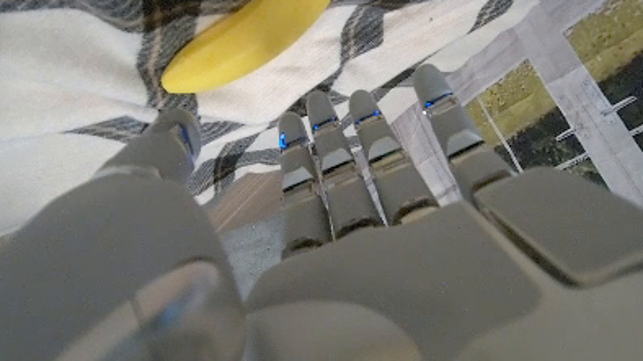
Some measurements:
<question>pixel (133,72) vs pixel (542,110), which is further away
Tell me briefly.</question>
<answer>Pixel (542,110) is further.</answer>
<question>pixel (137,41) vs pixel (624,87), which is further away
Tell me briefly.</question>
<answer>Pixel (624,87) is further.</answer>
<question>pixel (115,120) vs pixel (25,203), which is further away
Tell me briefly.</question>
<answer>Pixel (25,203) is further.</answer>
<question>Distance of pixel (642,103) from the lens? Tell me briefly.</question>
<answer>Roughly 374 millimeters.</answer>
